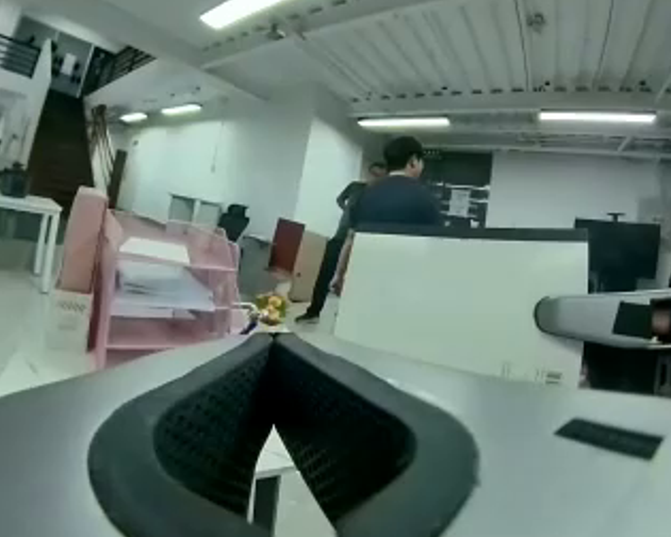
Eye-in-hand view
Tell me how far into the scene the surface at [284, 286] sits, measured from the camera. I need it in centimeters.
370 centimetres.
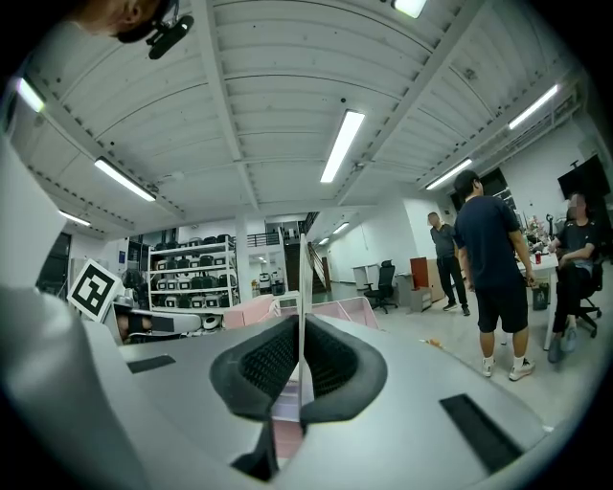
Tell me how far into the scene the surface at [381, 321] sits, measured from the camera. I need it in centimeters.
227 centimetres.
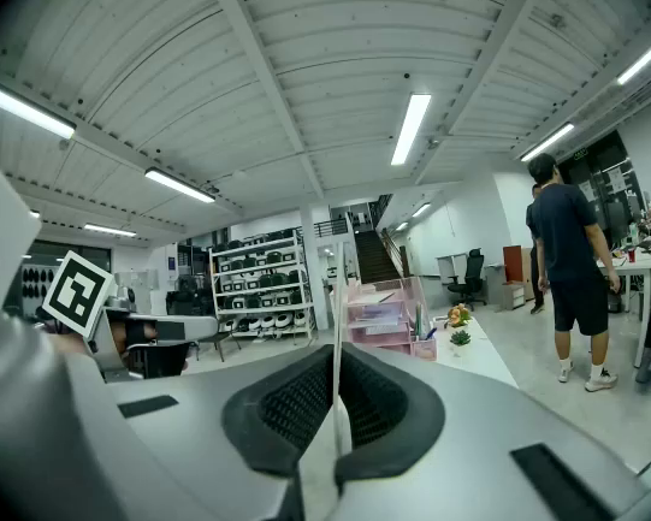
Tell me how far into the scene the surface at [323, 160] sits, measured from the camera. I need it in centimeters.
267 centimetres.
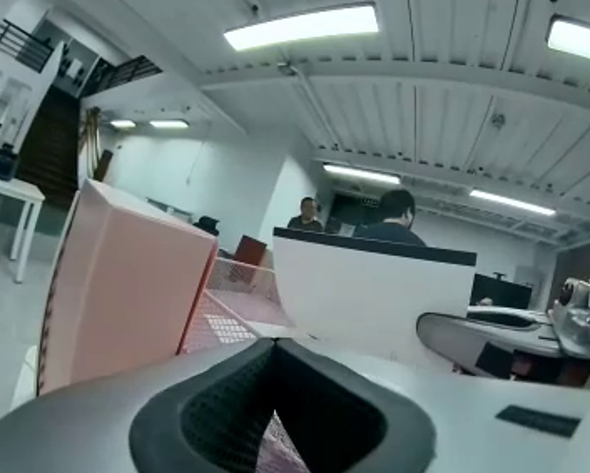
Tell me how far into the scene the surface at [427, 325] sits, measured from the camera. I need it in centimeters.
18 centimetres.
